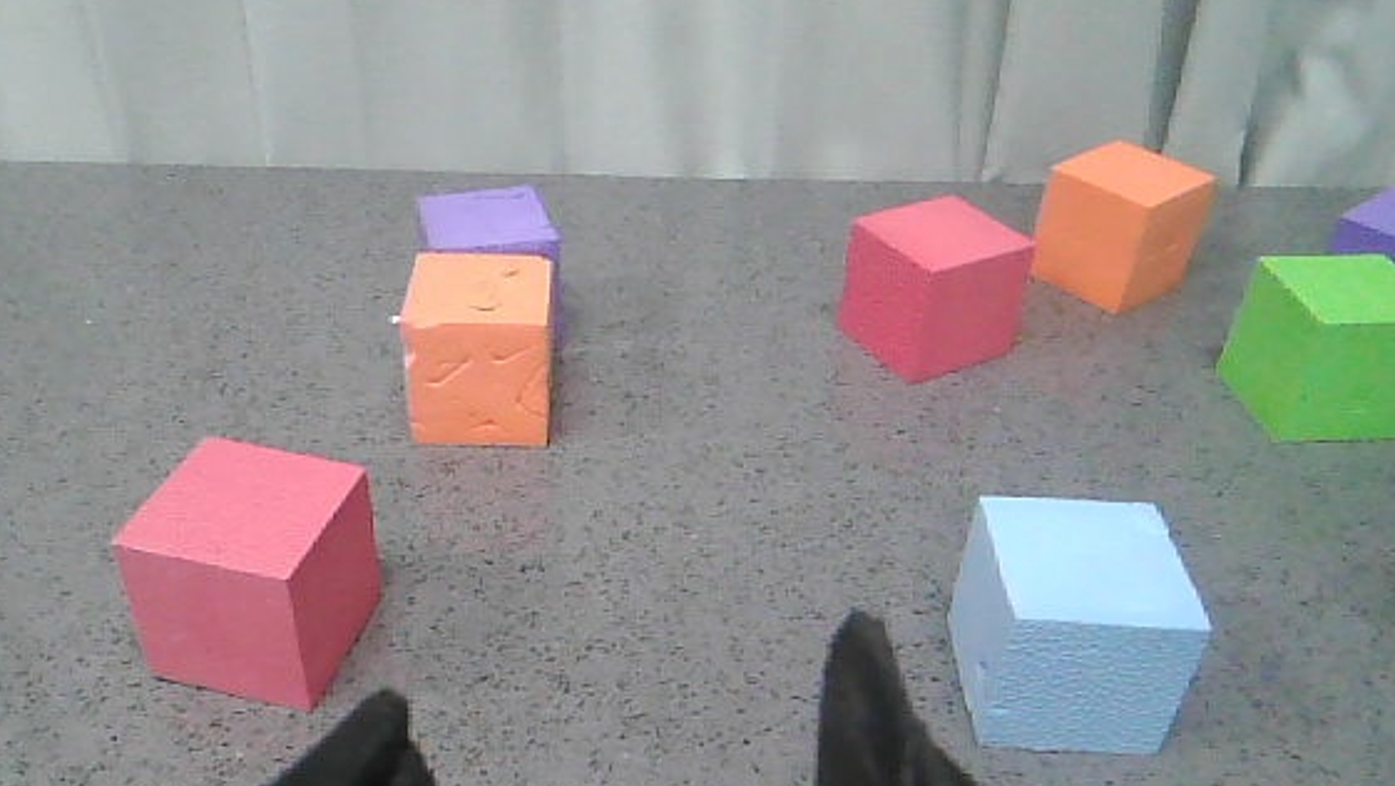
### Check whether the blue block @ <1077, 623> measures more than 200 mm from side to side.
no

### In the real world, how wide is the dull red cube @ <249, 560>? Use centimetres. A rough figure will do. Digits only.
9

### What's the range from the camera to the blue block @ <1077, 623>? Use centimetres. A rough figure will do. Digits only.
37

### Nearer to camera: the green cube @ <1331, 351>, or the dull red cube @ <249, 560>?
dull red cube

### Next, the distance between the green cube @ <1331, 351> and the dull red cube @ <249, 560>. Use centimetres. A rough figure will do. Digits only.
44

